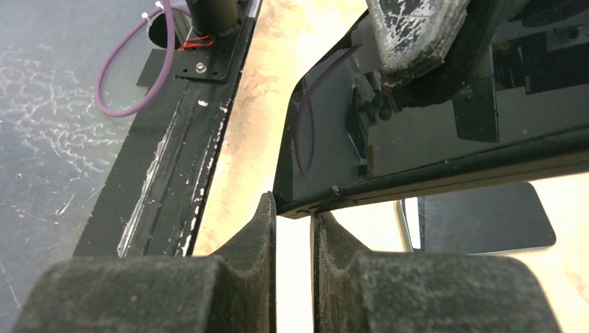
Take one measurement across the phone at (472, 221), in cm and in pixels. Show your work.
True size: about 14.5 cm
Edge pixels: (404, 229), (544, 213)
Apparent size = sqrt((544 - 404)^2 + (229 - 213)^2) = 141 px
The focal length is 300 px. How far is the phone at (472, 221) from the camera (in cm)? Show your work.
Distance = focal length * true size / apparent size = 300 * 14.5 / 141 = 30.9 cm
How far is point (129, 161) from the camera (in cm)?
33.9
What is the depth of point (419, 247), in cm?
29.2
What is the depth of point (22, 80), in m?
0.396
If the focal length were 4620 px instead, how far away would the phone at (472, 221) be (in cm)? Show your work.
Distance = focal length * true size / apparent size = 4620 * 14.5 / 141 = 475.1 cm
